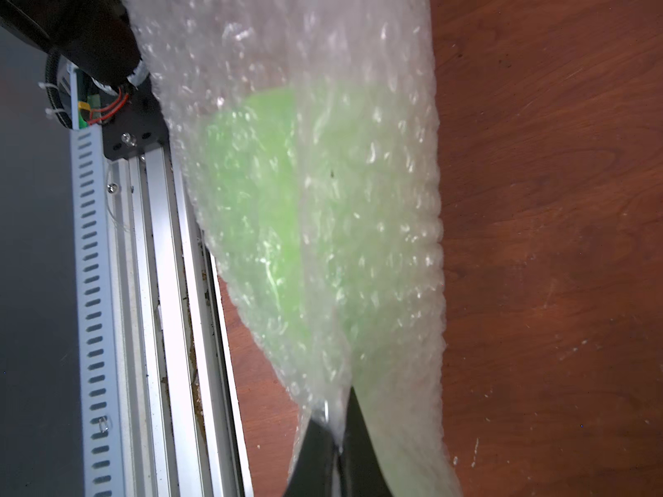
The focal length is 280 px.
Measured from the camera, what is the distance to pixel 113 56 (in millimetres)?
267

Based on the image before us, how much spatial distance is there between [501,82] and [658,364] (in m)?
0.219

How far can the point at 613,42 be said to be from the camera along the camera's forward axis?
0.683 feet

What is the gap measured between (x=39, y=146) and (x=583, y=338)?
0.542m

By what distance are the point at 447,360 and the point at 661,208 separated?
7.15 inches

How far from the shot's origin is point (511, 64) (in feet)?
0.729

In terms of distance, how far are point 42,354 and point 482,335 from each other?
15.98 inches

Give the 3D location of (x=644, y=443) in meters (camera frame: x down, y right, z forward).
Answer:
(0.119, 0.205, 0.177)

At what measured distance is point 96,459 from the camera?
258 mm

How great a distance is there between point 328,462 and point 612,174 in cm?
26.5

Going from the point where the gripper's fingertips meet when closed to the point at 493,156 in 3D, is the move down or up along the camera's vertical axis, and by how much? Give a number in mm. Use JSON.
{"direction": "up", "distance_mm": 118}

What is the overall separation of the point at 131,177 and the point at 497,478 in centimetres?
39.8

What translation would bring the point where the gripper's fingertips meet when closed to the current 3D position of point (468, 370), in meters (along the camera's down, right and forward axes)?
(0.034, 0.094, 0.108)

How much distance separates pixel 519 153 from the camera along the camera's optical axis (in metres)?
0.213

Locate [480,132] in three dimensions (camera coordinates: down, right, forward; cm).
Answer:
(-8.8, 12.1, 22.1)

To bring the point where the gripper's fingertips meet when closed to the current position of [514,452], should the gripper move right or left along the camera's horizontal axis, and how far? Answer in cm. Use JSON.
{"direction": "right", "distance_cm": 12.0}

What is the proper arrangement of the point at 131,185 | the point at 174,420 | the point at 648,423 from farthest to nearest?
the point at 131,185, the point at 174,420, the point at 648,423

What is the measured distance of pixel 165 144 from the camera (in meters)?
0.289

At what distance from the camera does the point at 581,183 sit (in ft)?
0.662

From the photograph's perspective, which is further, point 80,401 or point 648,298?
point 80,401

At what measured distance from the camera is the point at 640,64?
203 millimetres

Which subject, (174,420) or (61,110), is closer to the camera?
(174,420)

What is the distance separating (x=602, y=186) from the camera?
7.82 inches

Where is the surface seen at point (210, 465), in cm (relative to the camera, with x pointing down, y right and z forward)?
(17.0, -10.1, 23.9)

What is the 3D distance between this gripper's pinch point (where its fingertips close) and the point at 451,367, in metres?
0.142

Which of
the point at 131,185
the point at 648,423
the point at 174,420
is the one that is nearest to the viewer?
the point at 648,423
